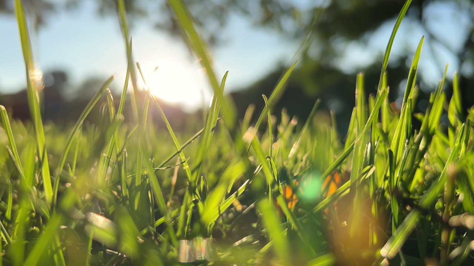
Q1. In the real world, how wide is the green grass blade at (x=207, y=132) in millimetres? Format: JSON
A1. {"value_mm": 4}

